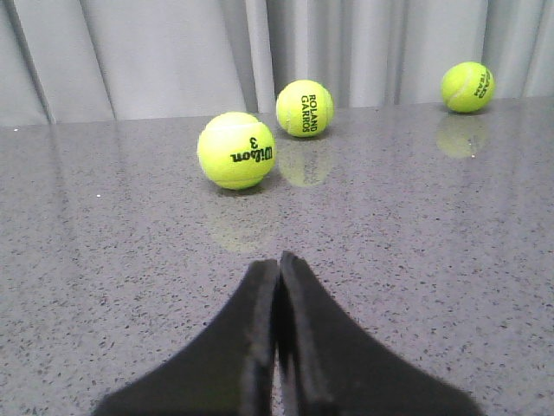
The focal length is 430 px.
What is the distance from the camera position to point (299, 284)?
9.5 centimetres

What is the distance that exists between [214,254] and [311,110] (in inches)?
9.87

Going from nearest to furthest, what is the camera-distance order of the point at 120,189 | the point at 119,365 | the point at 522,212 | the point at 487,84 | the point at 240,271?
1. the point at 119,365
2. the point at 240,271
3. the point at 522,212
4. the point at 120,189
5. the point at 487,84

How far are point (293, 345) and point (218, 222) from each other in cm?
25.1

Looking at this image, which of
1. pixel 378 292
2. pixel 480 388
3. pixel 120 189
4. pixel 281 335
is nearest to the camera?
pixel 281 335

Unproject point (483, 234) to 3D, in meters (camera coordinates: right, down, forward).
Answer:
(0.142, 0.030, 0.297)

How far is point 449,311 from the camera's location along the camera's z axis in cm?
22.8

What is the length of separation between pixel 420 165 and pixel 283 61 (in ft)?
1.00

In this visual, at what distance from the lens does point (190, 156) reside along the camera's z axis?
0.48m

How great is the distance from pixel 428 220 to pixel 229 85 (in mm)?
401

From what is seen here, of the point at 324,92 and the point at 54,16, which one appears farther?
the point at 54,16

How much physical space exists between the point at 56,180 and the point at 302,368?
0.44 metres

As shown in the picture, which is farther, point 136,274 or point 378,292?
point 136,274

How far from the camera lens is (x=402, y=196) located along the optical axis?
360mm

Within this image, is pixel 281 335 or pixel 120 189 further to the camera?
pixel 120 189

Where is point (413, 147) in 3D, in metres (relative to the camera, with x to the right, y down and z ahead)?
(0.149, -0.047, 0.470)

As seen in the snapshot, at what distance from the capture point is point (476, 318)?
0.729 feet

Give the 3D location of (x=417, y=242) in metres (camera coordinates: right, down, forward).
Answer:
(0.096, 0.035, 0.292)

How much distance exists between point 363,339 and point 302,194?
30.2 centimetres

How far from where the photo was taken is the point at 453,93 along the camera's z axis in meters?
0.56

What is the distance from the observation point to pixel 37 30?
58.0 cm

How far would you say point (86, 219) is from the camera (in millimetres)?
350

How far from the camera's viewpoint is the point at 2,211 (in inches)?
14.69
